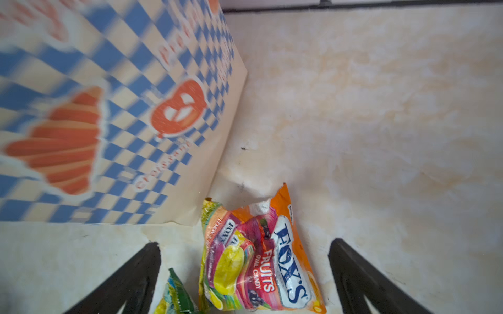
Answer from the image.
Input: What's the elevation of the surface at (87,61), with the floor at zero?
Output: roughly 21.7 cm
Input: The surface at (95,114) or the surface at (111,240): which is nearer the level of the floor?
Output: the surface at (111,240)
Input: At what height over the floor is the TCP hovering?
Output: roughly 15.9 cm
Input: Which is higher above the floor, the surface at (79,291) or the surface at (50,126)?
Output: the surface at (50,126)
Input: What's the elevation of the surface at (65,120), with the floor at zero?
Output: roughly 20.8 cm
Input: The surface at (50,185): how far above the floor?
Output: roughly 19.1 cm
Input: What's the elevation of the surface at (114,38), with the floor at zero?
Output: roughly 21.5 cm
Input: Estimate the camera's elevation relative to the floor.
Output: roughly 26.1 cm
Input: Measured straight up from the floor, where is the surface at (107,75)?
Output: roughly 20.7 cm
